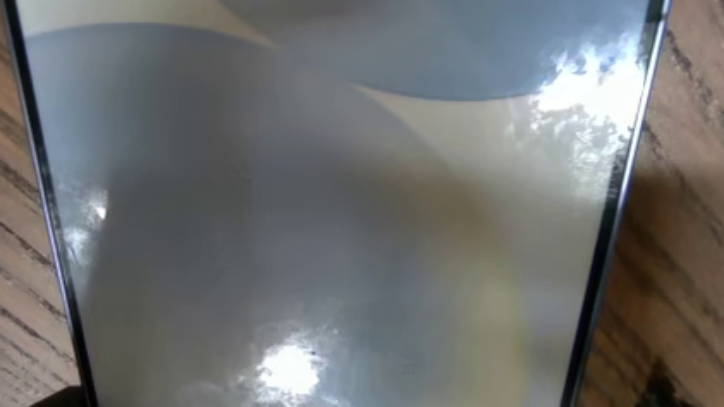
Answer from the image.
The camera depth at the phone seen at column 324, row 222 is 71 millimetres.
Checking pixel column 637, row 392 against pixel column 570, row 100, the farther from the camera turns out to be pixel column 637, row 392.
The z-distance from the camera to pixel column 362, row 270 is 73 millimetres.
In camera coordinates, pixel column 112, row 296 has a depth of 78 millimetres.
Measured point to point, pixel column 654, row 36 and the phone seen at column 324, row 222 are 44 millimetres apart.
Along the camera's viewing axis, pixel column 535, row 230 is 70 millimetres out.
Pixel column 654, row 36 appears at a camera distance of 61 millimetres.
Straight-line distance, pixel column 535, row 230 to pixel column 112, row 296: 58 millimetres.
